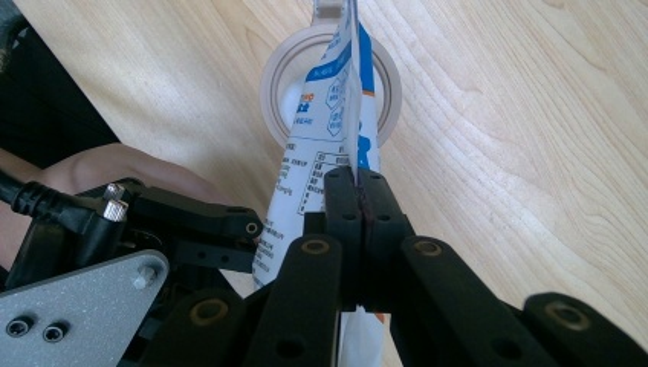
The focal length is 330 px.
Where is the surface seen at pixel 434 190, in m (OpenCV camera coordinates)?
(0.095, 0.006, 0.284)

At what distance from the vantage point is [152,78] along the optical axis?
0.27 metres

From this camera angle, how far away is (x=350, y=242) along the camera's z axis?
3.21 inches

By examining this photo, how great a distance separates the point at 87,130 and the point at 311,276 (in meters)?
0.35

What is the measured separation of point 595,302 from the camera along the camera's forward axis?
29.5 centimetres

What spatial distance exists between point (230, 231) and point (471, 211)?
0.22 metres

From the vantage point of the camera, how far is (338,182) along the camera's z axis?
0.11 metres

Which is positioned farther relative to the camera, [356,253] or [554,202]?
[554,202]

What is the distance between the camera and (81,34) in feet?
0.88

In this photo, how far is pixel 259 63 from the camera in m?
0.27

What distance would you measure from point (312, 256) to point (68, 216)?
0.284ft

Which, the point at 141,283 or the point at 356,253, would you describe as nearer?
the point at 356,253

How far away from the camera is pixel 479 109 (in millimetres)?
280

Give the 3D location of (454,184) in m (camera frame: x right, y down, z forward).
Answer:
(0.112, 0.001, 0.284)

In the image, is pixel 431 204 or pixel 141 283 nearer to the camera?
pixel 141 283

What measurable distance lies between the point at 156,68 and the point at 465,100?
257mm

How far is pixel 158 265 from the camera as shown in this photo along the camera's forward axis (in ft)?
0.36

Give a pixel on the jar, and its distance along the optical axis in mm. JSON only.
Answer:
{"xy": [278, 75], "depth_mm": 187}
